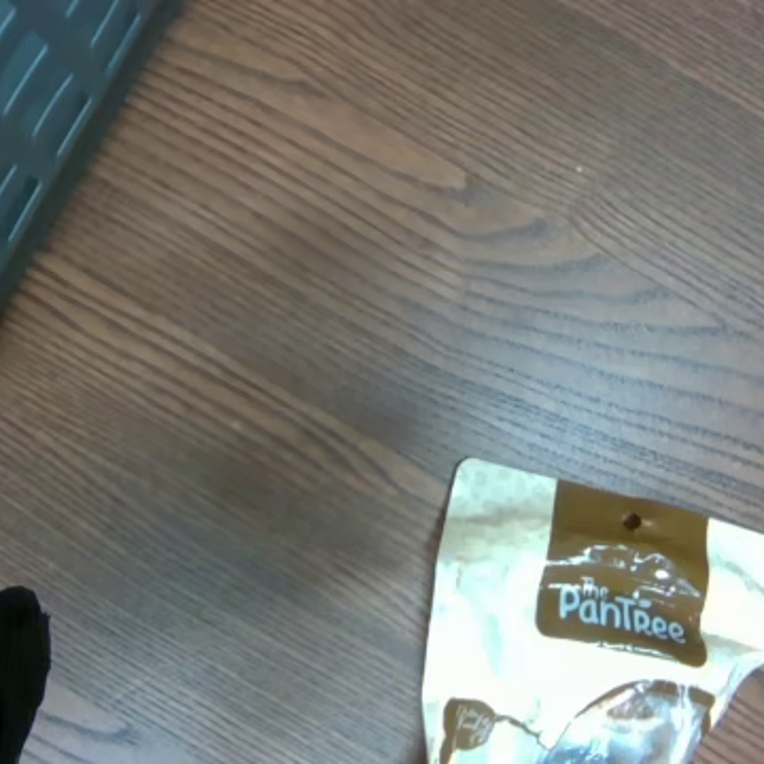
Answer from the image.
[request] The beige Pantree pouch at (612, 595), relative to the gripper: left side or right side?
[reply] right
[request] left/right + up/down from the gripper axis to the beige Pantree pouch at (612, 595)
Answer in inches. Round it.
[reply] 3 to the right, 5 down
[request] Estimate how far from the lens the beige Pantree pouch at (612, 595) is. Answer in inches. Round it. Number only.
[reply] 11
